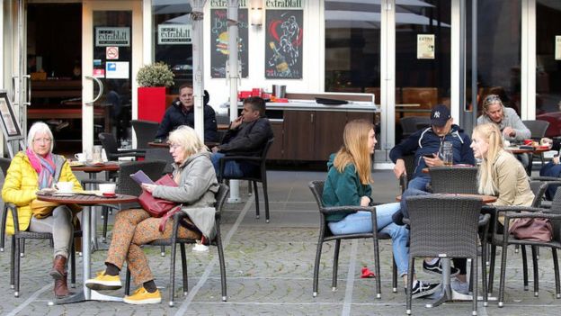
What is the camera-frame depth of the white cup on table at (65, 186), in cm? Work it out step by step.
Edges: (55, 185), (73, 186)
Real size parallel to the image plane ≈ 12.8 cm
Apparent size = √((73 - 55)² + (186 - 185)²) = 18 px
Focal length ≈ 1430 px
Depth = focal length × real size / apparent size = 1430 × 12.8 / 18 = 1016.9 cm
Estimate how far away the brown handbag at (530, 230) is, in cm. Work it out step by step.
Edges: (509, 229), (552, 229)
Real size parallel to the image plane ≈ 30.4 cm
Apparent size = 552 - 509 = 43 px
Depth = focal length × real size / apparent size = 1430 × 30.4 / 43 = 1011.0 cm
